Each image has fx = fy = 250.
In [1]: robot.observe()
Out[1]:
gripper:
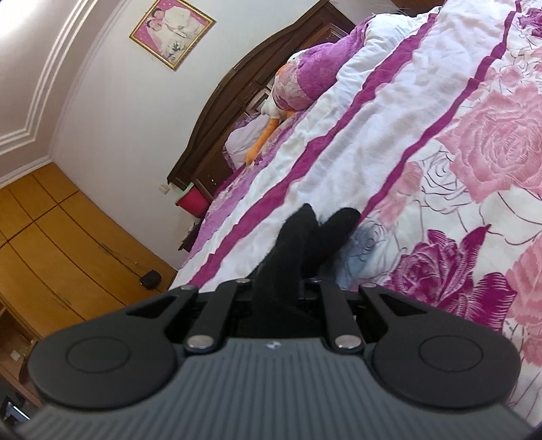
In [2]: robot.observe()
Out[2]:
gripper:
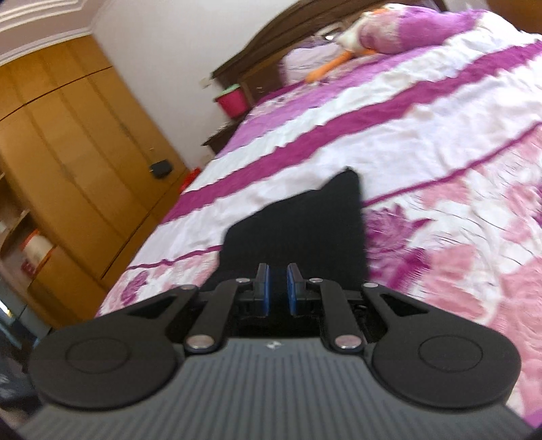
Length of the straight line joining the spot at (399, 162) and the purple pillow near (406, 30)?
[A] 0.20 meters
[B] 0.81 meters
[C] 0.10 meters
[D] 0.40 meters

[B] 0.81 meters

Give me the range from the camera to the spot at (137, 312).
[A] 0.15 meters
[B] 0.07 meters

[B] 0.07 meters

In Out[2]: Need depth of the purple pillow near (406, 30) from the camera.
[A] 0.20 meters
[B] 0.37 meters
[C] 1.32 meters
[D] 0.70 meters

[D] 0.70 meters

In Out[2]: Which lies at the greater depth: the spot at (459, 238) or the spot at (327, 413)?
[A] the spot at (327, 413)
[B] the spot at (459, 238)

[B] the spot at (459, 238)

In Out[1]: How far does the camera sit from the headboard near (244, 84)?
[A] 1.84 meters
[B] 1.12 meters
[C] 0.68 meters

[A] 1.84 meters

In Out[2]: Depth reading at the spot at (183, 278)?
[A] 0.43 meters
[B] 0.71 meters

[A] 0.43 meters

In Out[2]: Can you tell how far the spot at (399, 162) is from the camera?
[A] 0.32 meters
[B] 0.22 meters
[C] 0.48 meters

[A] 0.32 meters

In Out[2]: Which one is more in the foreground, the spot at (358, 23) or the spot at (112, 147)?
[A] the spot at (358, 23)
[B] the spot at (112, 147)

[A] the spot at (358, 23)

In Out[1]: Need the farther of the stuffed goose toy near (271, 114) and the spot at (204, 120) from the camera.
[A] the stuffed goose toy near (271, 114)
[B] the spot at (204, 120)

[B] the spot at (204, 120)

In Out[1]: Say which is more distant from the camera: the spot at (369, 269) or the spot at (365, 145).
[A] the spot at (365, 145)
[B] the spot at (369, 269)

[A] the spot at (365, 145)

